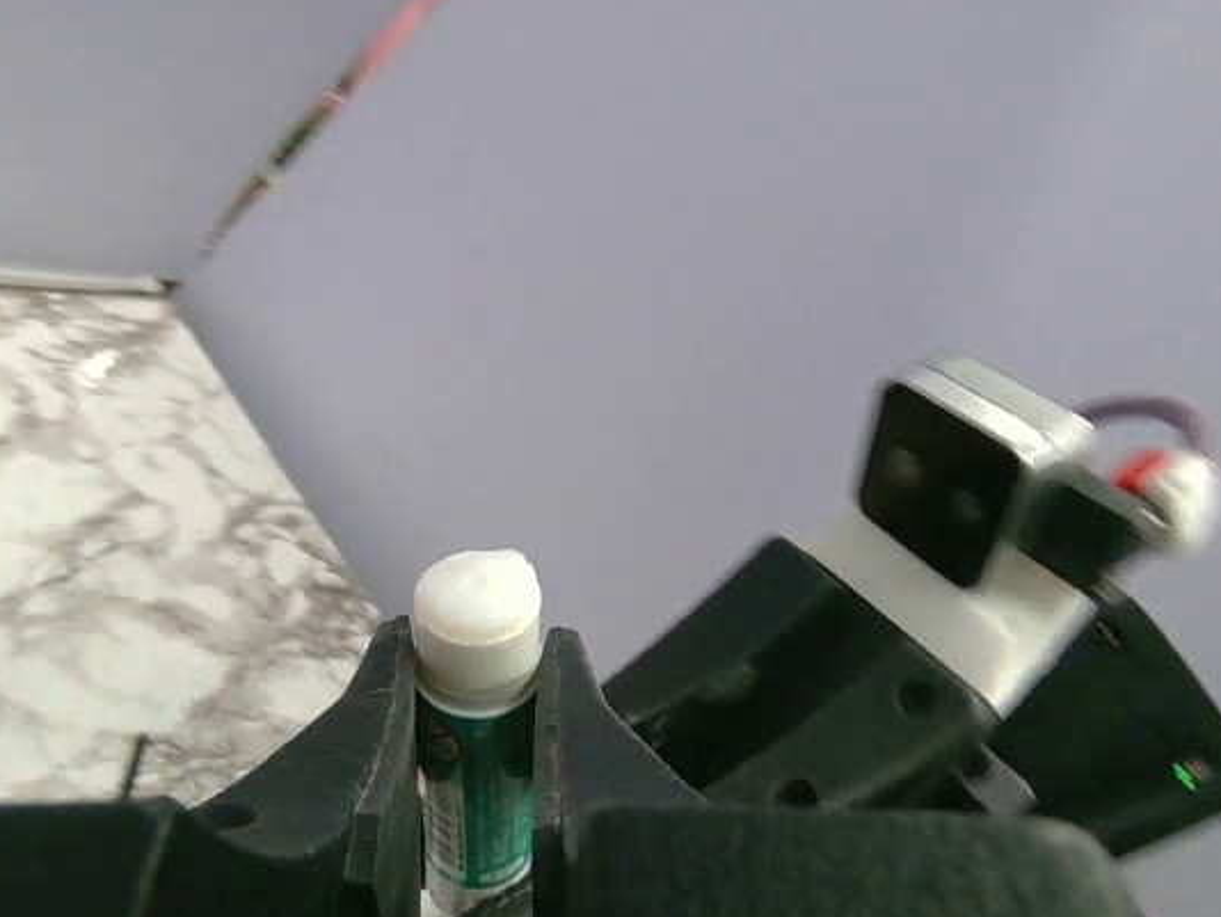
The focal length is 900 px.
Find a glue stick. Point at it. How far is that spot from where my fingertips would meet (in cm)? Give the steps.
Where the fingertips would meet: pixel (490, 648), depth ≈ 14.9 cm
Glue stick: pixel (481, 602), depth ≈ 11.9 cm
Ahead = object depth − fingertip depth = 11.9 − 14.9 = -3.0 cm
Right of the fingertips ≈ 0.0 cm
Down from the fingertips ≈ -1.0 cm
Distance = √(ahead² + right² + down²) = √((-3.0)² + 0.0² + (-1.0)²) = 3.2 cm
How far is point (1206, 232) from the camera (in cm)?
56.9
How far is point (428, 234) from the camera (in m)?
0.766
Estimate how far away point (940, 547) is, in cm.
21.4
